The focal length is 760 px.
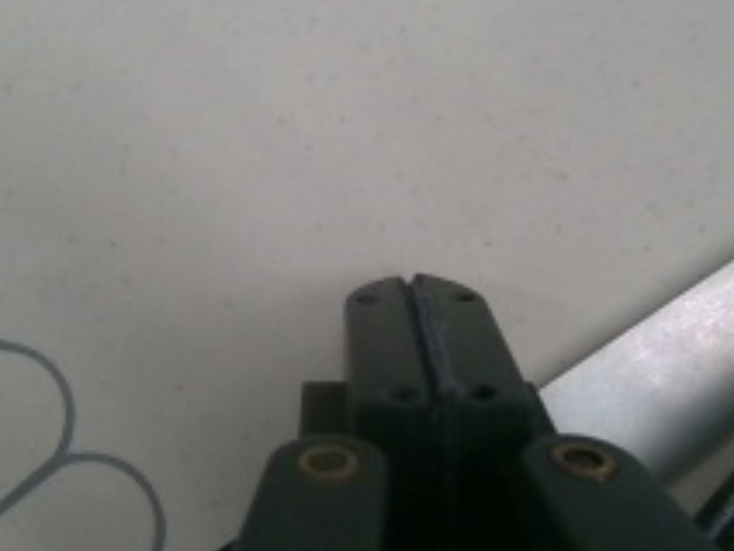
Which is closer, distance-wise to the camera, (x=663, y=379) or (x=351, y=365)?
(x=351, y=365)

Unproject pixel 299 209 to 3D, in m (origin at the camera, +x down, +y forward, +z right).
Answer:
(-0.010, 0.118, -0.011)

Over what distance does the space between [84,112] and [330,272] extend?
1.87 inches

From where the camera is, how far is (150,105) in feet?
0.393

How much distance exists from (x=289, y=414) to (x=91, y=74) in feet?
0.207

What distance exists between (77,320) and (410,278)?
53 mm

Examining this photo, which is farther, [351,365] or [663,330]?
[663,330]

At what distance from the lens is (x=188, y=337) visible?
11.6 cm

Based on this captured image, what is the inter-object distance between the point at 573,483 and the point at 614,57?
75 millimetres

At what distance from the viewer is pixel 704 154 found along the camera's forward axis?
11.6cm

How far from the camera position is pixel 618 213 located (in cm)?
11.6

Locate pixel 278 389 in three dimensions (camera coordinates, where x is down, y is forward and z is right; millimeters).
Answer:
(18, 115, -14)

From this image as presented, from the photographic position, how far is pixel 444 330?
0.285ft

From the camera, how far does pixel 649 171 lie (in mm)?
117

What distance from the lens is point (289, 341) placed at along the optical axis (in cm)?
11.6

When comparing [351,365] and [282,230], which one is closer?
[351,365]

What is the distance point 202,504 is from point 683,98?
96mm

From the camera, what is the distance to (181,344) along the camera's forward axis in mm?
116

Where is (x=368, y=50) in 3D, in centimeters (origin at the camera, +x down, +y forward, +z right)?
(-3.5, 12.0, 0.0)

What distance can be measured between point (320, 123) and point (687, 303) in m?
0.062

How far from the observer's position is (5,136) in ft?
0.393
